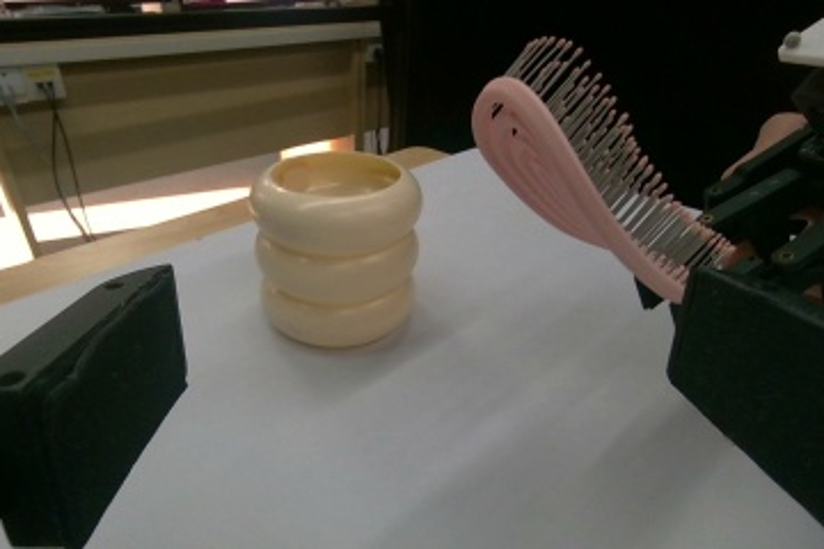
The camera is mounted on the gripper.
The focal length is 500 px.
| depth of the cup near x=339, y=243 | 26.7 centimetres |
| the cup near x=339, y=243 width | 9.8 centimetres |
